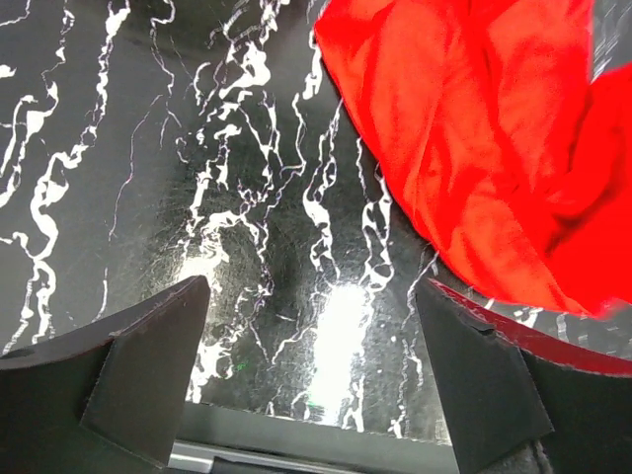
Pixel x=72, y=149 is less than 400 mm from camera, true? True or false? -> true
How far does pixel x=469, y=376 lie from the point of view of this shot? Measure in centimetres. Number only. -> 10.3
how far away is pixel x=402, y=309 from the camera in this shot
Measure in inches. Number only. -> 13.3
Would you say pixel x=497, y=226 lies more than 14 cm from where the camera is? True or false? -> true
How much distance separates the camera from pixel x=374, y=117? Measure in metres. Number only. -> 0.333
